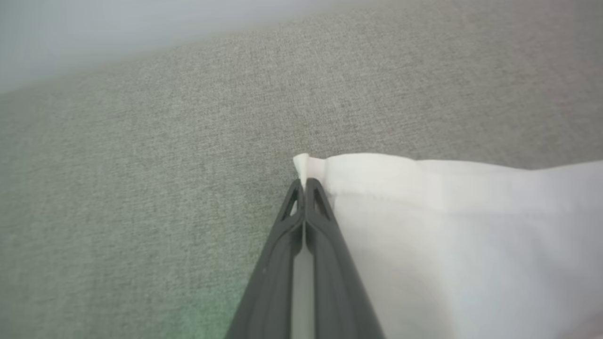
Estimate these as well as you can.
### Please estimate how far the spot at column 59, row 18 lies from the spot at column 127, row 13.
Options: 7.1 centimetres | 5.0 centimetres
7.1 centimetres

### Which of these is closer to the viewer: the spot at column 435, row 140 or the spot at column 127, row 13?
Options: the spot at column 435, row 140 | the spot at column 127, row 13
the spot at column 435, row 140

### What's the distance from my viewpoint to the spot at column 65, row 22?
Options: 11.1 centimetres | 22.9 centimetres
22.9 centimetres

